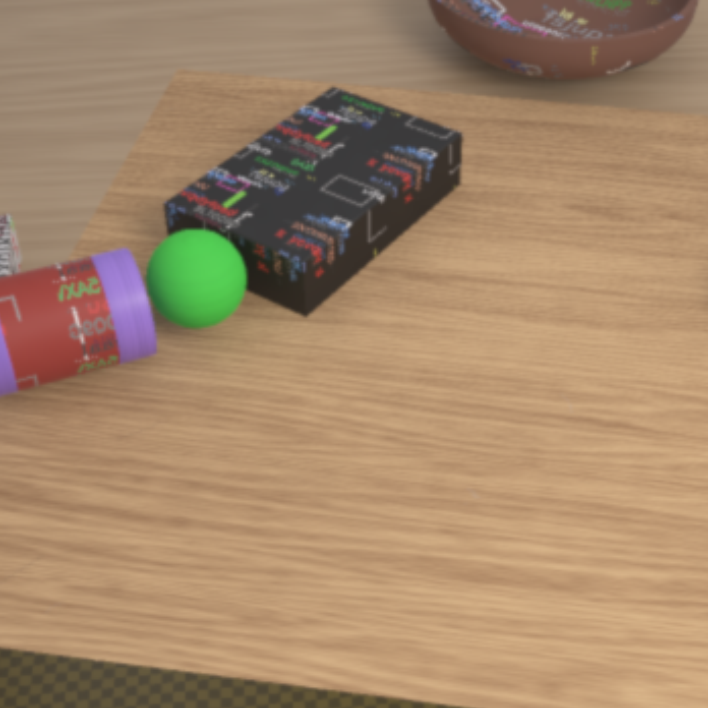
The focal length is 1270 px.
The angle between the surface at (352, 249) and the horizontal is 90 deg.
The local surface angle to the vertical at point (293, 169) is 90 deg.
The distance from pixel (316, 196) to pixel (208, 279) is 8 centimetres.
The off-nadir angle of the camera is 49 deg.
